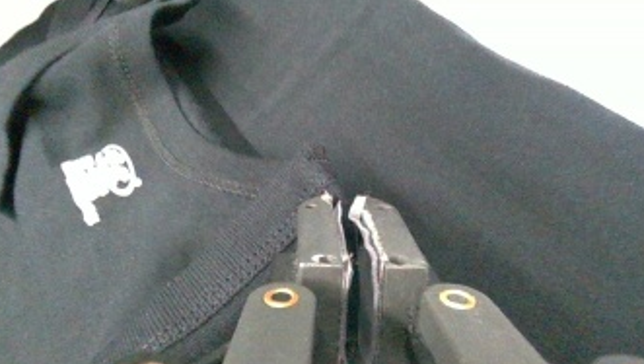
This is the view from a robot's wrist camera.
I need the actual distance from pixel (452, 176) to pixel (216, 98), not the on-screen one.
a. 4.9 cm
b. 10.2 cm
b. 10.2 cm

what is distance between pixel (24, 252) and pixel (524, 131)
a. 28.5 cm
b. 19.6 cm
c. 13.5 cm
b. 19.6 cm

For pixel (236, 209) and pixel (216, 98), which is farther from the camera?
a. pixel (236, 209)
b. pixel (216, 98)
b. pixel (216, 98)

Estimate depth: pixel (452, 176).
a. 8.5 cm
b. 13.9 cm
b. 13.9 cm

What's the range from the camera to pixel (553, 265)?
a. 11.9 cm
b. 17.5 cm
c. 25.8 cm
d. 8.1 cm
a. 11.9 cm

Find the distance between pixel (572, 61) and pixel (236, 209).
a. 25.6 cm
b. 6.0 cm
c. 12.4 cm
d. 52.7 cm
c. 12.4 cm

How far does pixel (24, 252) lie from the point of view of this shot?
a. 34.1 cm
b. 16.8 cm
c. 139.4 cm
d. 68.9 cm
b. 16.8 cm

